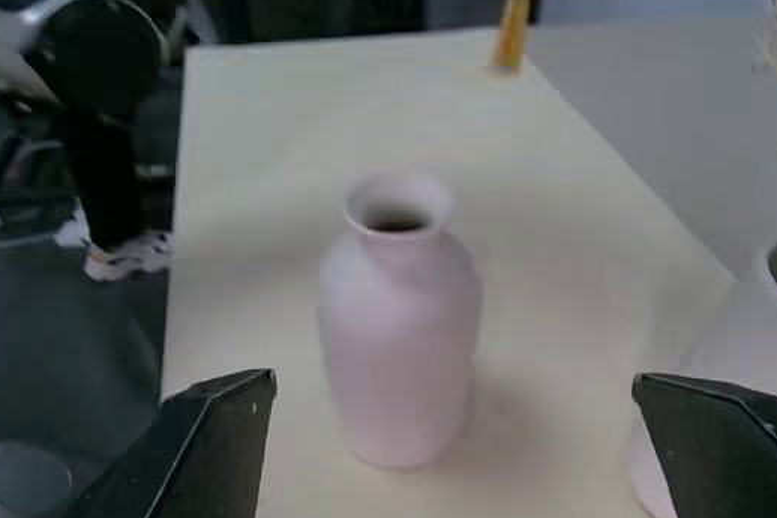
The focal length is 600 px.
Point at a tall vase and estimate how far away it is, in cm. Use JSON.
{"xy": [401, 304], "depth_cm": 23.3}
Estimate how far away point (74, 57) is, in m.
0.295
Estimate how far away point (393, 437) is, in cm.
28.2
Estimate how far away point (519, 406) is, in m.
0.337
